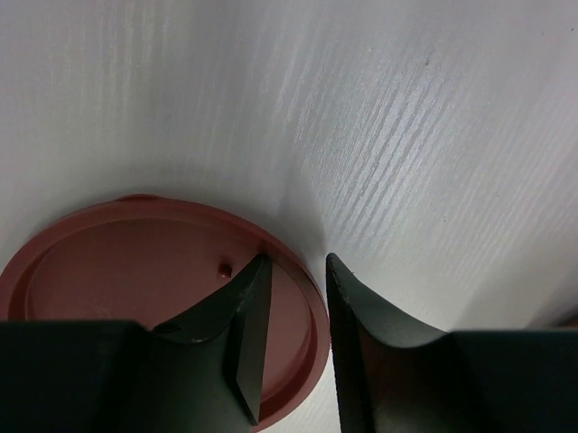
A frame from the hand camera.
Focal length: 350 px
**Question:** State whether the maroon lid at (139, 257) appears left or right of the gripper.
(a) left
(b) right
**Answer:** a

